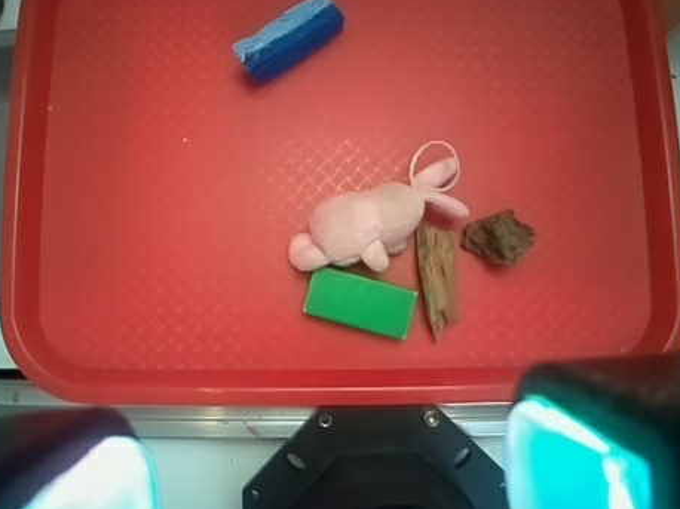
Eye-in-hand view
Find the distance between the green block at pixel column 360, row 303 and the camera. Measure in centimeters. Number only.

29.1

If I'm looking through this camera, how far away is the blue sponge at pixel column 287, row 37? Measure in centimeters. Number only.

29.7

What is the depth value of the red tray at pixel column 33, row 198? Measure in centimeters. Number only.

29.9

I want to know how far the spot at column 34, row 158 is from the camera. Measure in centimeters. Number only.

30.2

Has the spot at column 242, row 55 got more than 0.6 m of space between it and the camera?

no

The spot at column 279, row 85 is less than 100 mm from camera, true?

no

